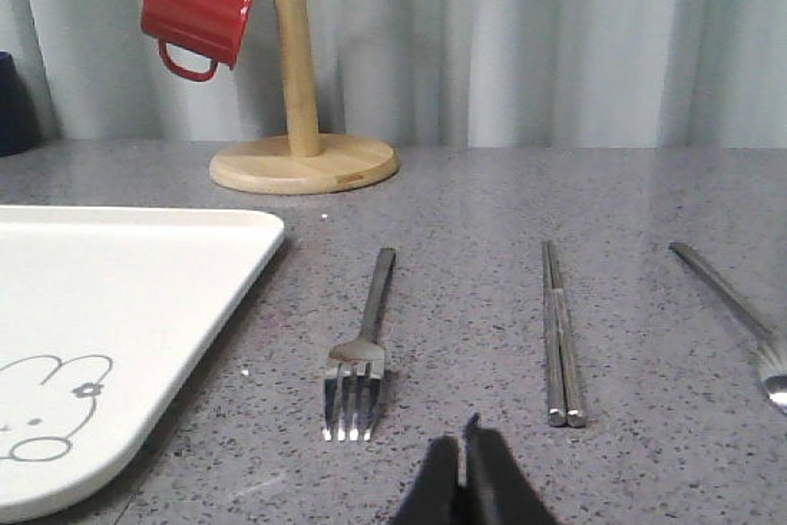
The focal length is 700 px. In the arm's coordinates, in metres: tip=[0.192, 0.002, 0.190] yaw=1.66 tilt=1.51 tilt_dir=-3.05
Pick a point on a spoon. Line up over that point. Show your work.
Spoon: at (774, 347)
Spot straight below the gripper: below the image
Gap right in the image ~ 0.134 m
Gap up in the image ~ 0.184 m
Image right, in the arm's axes = (cos(yaw), sin(yaw)) = (cos(1.66), sin(1.66)) = (-0.089, 0.996)
Image up, in the arm's axes = (-sin(yaw), cos(yaw)) = (-0.996, -0.089)
Move = gap right * image right + gap up * image up = 0.134 * (-0.089, 0.996) + 0.184 * (-0.996, -0.089) = (-0.195, 0.117) m
New position = tip + move = (0.192, 0.002) + (-0.195, 0.117) = (-0.003, 0.119) m
Length of the move = sqrt((-0.195)**2 + 0.117**2) = 0.227 m
Lined up before moving (within 0.02 m)? 0.227 >= 0.02, so no
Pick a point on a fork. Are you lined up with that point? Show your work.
Fork: at (363, 353)
Spot straight below the gripper: below the image
Gap right in the image ~ -0.044 m
Gap up in the image ~ 0.166 m
Image right, in the arm's axes = (cos(yaw), sin(yaw)) = (cos(1.66), sin(1.66)) = (-0.089, 0.996)
Image up, in the arm's axes = (-sin(yaw), cos(yaw)) = (-0.996, -0.089)
Move = gap right * image right + gap up * image up = -0.044 * (-0.089, 0.996) + 0.166 * (-0.996, -0.089) = (-0.161, -0.059) m
New position = tip + move = (0.192, 0.002) + (-0.161, -0.059) = (0.031, -0.057) m
Length of the move = sqrt((-0.161)**2 + (-0.059)**2) = 0.171 m
Lined up (within 0.02 m)? 0.171 >= 0.02, so no
